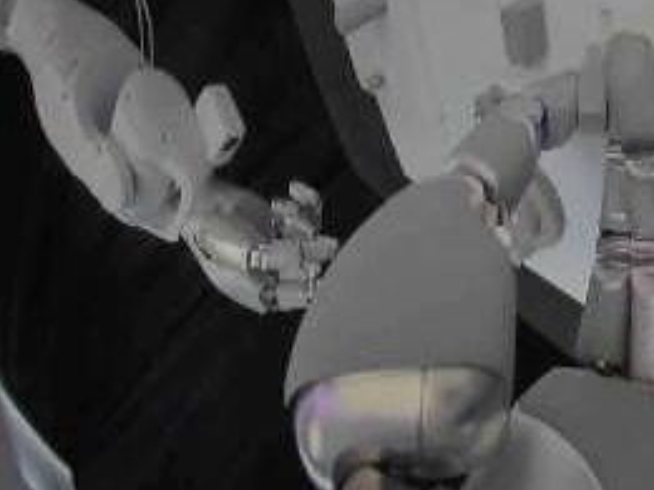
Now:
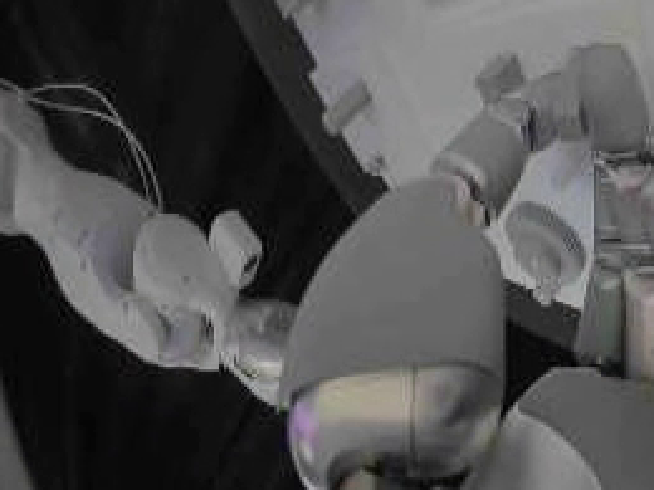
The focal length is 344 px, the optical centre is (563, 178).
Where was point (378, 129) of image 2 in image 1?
[386, 45]
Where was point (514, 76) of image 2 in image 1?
[537, 25]
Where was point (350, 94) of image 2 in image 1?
[365, 1]
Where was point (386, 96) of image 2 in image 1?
[402, 14]
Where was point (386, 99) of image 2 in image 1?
[401, 17]
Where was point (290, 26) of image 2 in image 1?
out of view
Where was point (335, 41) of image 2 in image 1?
out of view
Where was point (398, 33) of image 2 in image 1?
out of view
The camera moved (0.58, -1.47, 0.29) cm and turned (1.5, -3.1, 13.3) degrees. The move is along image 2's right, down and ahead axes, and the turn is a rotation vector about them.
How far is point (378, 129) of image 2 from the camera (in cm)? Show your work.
Same point in image 1: (386, 45)
Lens distortion: too large to triangulate
Estimated depth ≈ 25.2 cm
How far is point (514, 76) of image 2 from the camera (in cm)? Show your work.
Same point in image 1: (537, 25)
Lens distortion: too large to triangulate
Estimated depth ≈ 14.5 cm
